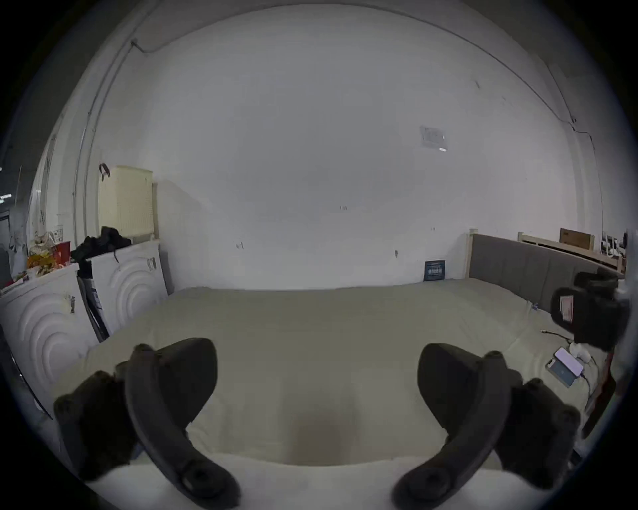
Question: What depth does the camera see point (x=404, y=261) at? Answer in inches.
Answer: 44.3 inches.

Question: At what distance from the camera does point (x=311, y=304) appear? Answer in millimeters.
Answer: 884 millimeters.

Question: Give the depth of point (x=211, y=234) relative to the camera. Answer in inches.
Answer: 42.6 inches.

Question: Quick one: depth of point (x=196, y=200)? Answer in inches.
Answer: 40.8 inches.

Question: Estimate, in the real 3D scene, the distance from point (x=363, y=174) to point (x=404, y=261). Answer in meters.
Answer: 0.600 meters.

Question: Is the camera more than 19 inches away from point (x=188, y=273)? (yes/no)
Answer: Yes.

